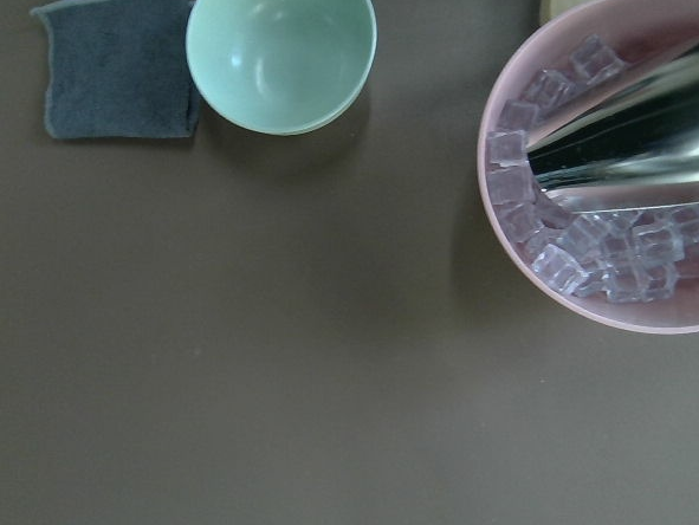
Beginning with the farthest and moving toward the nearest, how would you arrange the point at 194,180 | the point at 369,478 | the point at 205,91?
the point at 194,180 → the point at 369,478 → the point at 205,91

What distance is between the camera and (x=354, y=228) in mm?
430

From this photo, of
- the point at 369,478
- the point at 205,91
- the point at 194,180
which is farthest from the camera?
the point at 194,180

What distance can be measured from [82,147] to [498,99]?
1.110ft

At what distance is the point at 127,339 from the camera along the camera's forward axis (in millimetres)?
444

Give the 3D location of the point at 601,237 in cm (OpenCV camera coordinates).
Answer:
(16.4, -1.7, 35.3)

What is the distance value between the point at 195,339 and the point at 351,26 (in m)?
0.270

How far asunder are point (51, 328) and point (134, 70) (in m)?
0.222

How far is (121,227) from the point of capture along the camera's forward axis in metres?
0.450

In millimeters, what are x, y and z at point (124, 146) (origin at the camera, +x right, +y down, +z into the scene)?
(-185, -96, 454)

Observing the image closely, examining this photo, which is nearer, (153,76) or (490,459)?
(490,459)

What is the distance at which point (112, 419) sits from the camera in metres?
0.442

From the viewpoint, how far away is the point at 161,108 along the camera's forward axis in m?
0.448

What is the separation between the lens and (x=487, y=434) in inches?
16.19

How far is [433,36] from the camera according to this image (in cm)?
43.0

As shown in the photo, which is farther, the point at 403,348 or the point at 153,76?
the point at 153,76

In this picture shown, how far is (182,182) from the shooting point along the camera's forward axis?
0.447 metres

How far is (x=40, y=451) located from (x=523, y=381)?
38.8cm

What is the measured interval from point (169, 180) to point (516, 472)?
354mm

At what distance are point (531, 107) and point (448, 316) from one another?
16.3 cm

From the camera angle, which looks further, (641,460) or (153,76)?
(153,76)

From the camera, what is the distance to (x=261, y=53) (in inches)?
16.92

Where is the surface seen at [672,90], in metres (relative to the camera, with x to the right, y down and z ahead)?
(0.182, -0.097, 0.304)
